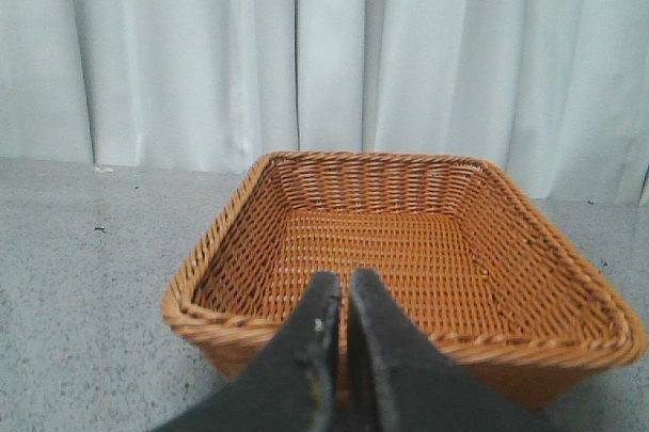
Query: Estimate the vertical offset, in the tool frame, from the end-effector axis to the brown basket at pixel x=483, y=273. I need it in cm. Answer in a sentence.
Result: The gripper's vertical error to the brown basket at pixel x=483, y=273, expressed in its own frame, is 14.3 centimetres down.
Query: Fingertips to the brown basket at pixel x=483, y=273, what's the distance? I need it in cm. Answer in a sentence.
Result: Measured at the fingertips, my distance to the brown basket at pixel x=483, y=273 is 32.6 centimetres.
